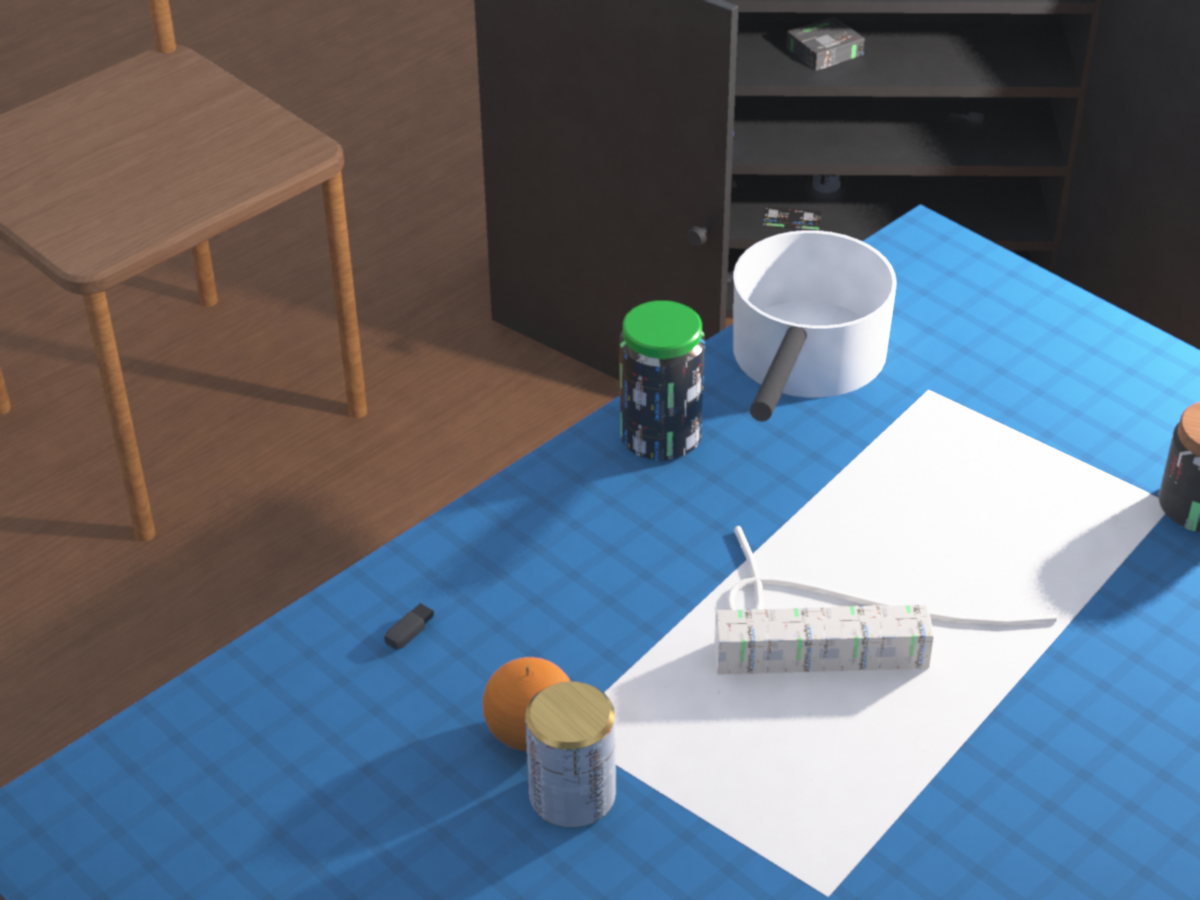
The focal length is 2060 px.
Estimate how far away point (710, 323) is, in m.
2.935
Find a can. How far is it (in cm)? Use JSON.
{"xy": [571, 753], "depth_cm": 168.1}
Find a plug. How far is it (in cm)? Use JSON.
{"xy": [408, 627], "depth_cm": 190.7}
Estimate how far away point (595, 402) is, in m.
3.099
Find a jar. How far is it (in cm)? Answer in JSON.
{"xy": [661, 380], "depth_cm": 202.1}
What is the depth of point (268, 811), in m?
1.766
